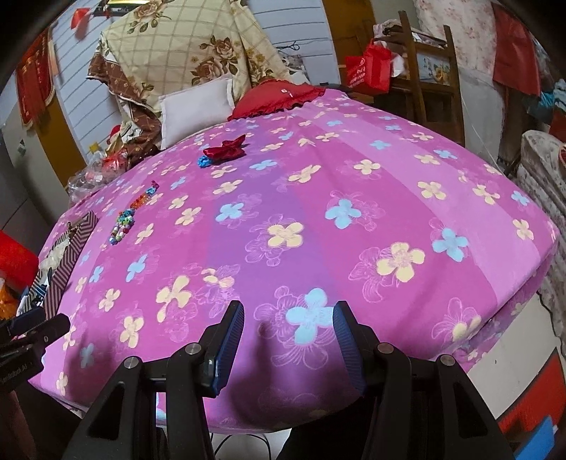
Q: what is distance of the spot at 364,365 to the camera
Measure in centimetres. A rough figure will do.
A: 7 cm.
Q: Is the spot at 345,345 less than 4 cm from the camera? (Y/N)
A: N.
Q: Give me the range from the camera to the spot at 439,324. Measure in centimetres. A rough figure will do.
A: 11 cm.
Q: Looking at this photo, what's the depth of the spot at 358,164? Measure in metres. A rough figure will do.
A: 0.28 m.
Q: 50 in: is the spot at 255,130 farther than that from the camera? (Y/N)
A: N.
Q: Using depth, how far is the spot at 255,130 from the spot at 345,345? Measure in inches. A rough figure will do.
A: 23 in.
